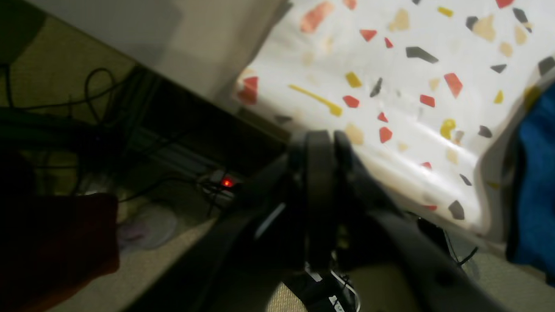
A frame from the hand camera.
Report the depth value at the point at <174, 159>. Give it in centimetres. The estimated depth of the point at <174, 159> from the camera is 94.2 centimetres.
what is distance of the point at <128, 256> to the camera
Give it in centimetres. The camera sees the point at <128, 256> at a depth of 94.7 centimetres.
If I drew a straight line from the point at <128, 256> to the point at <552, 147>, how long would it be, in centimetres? The point at <128, 256> and the point at <552, 147> are 99.7 centimetres apart.
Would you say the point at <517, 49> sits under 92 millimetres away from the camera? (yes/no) No
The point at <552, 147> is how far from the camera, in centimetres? The point at <552, 147> has a depth from the camera of 17.2 centimetres.
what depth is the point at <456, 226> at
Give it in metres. Looking through the camera, the point at <456, 226> is about 0.164 metres away.
